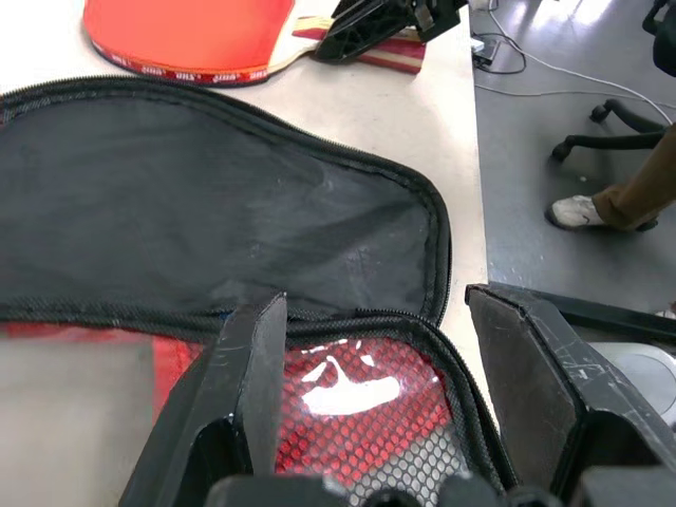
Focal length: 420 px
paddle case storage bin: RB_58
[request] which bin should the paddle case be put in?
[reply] the paddle case should go in bin RB_58.
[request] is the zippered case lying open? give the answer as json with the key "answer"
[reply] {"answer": "yes"}
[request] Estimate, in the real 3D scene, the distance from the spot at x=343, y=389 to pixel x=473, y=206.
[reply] Approx. 0.131 meters.
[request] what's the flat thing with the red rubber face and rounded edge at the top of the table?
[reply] a table tennis paddle
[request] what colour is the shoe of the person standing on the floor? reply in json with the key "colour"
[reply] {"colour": "white"}
